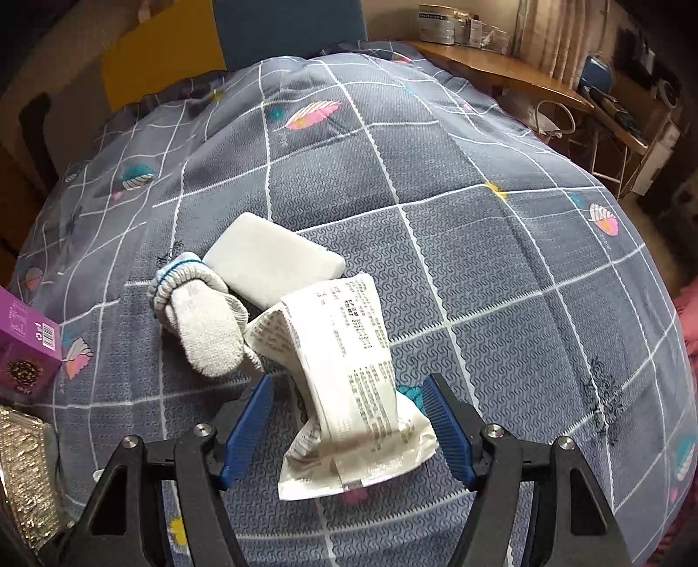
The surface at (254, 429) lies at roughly 88mm from the camera.
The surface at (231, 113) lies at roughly 285mm from the camera.
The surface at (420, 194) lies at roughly 211mm from the camera.
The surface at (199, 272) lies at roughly 149mm from the camera.
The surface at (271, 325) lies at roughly 135mm from the camera.
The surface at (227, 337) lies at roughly 116mm from the camera.
